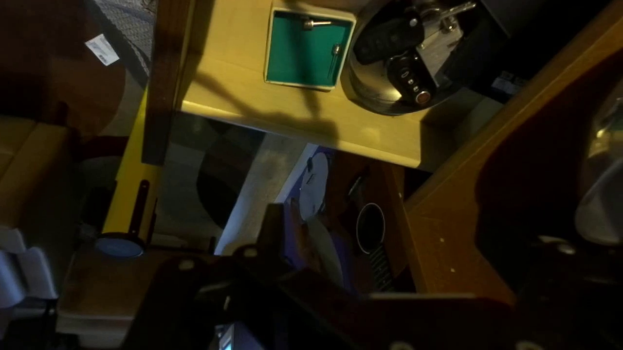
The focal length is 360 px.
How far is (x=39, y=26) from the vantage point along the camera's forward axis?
129.0 cm

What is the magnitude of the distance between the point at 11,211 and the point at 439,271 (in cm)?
134.1

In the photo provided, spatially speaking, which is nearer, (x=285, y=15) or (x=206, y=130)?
(x=285, y=15)

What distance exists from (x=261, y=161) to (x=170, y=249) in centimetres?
106.0

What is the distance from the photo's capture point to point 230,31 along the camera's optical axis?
0.317 m

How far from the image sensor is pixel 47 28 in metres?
1.299

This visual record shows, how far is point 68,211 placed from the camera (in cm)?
175.1

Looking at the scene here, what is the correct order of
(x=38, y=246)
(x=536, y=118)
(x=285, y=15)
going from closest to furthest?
(x=536, y=118) → (x=285, y=15) → (x=38, y=246)

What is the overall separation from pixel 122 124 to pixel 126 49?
0.457 meters

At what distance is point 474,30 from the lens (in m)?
0.306

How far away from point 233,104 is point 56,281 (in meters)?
1.881

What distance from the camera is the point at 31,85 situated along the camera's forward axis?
146.1 cm

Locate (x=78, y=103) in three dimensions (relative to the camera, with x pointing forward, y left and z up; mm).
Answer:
(1561, 1030, 321)

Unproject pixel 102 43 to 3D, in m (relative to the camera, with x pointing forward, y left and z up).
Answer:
(1.352, 0.800, 0.503)

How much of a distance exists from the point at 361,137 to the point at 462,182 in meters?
0.101

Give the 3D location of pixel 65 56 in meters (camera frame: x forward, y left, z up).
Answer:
(1.388, 0.964, 0.469)

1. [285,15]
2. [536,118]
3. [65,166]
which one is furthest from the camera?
[65,166]

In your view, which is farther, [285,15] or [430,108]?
[430,108]

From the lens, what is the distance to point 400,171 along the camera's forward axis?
0.385 meters

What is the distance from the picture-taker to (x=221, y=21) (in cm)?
30.9

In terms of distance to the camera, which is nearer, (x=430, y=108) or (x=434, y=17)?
(x=434, y=17)

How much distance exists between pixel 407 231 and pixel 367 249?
44.9 cm

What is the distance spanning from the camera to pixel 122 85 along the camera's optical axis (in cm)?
151.7
